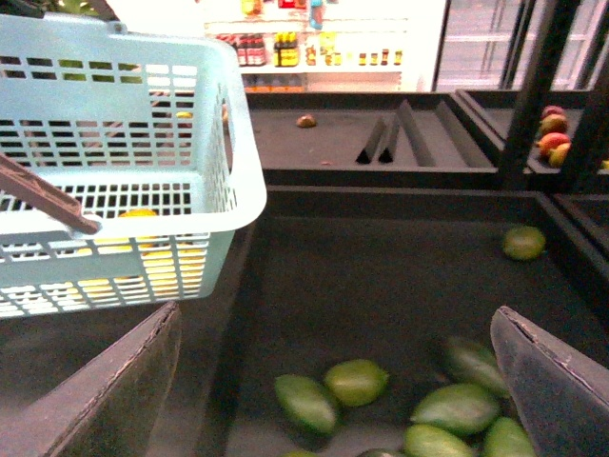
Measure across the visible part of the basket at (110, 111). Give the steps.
Physical size ≈ 29.7 cm
Opposite edges: (133, 33), (133, 304)
Apparent size = 304 - 33 = 271 px
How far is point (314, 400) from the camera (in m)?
0.46
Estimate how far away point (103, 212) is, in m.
0.49
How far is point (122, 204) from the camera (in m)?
0.52
